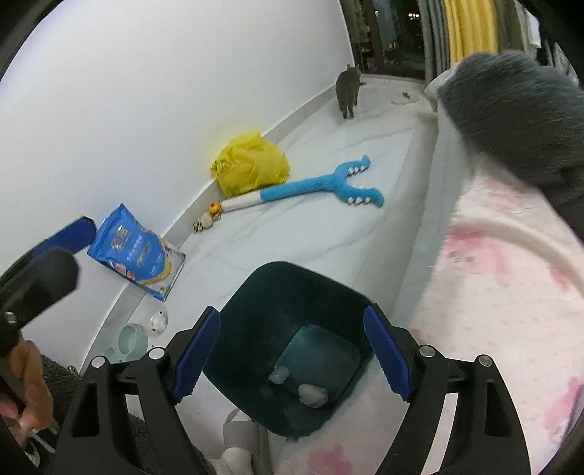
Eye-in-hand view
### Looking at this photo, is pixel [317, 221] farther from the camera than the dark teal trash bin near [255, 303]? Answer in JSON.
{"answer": true}

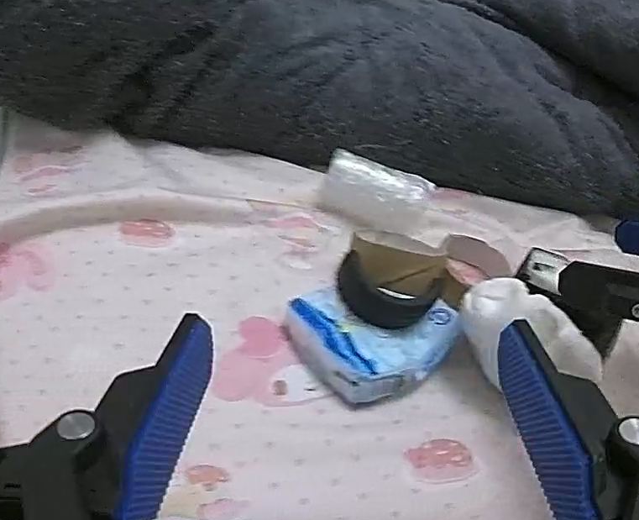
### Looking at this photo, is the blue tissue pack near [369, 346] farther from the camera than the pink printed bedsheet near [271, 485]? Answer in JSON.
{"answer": true}

